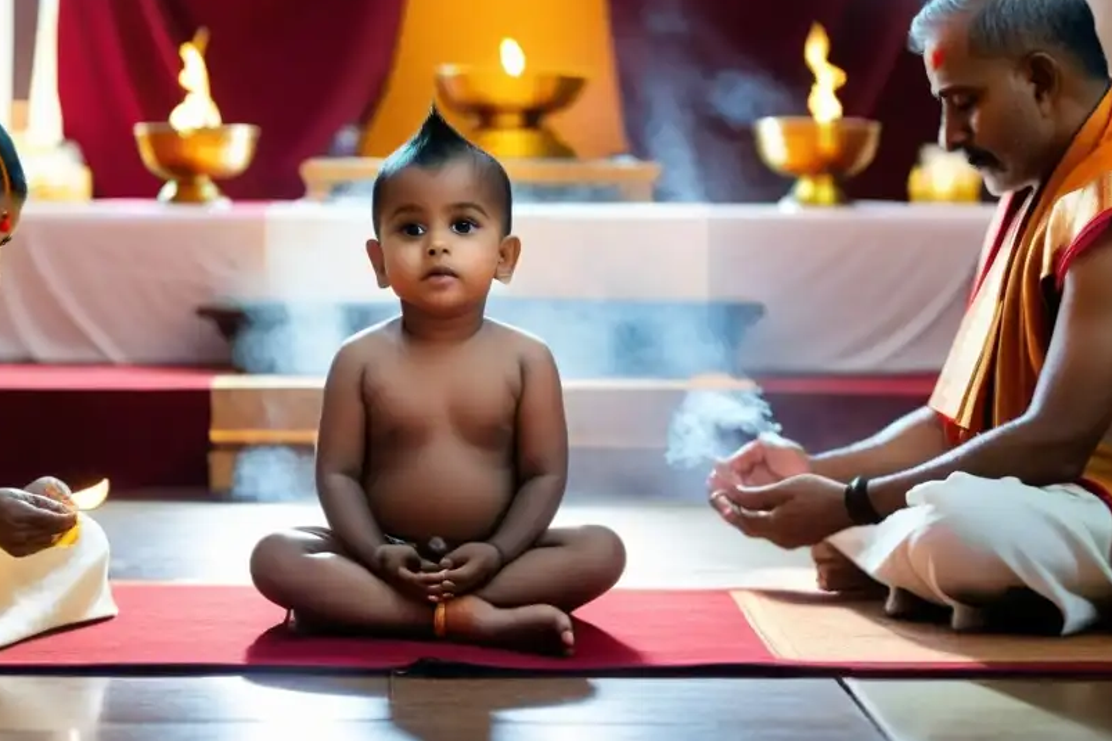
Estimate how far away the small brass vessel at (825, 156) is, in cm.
558.2
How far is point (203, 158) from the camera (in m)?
5.559
